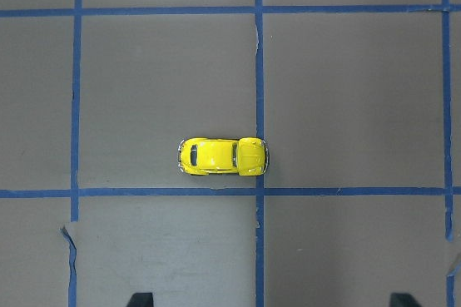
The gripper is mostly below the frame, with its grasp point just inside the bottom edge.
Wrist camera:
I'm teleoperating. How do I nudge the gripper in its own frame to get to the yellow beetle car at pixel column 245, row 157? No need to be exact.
I'd say 0 centimeters left, 3 centimeters up and 31 centimeters forward.
